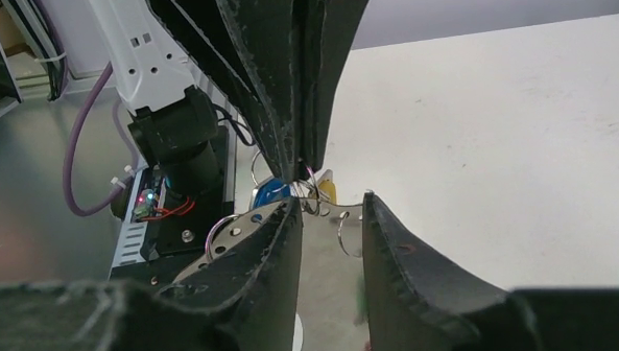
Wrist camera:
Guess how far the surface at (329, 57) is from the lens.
I'd estimate 121 millimeters.

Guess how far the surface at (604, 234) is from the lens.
I'd estimate 432 millimeters.

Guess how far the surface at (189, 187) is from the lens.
I'd estimate 520 millimeters.

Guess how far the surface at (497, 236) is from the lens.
I'd estimate 447 millimeters.

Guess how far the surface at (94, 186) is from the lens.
I'd estimate 576 millimeters.

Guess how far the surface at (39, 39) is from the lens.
I'd estimate 699 millimeters.

